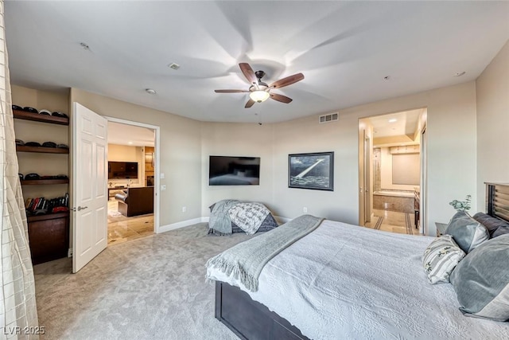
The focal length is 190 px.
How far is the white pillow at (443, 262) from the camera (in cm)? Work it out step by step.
Opposite edges: (454, 240), (429, 281)
Physical size ≈ 33.4 cm
Size in pixels = √((454 - 429)² + (281 - 240)²) = 48 px
Depth = focal length · physical size / size in pixels = 190 · 33.4 / 48 = 132.2 cm
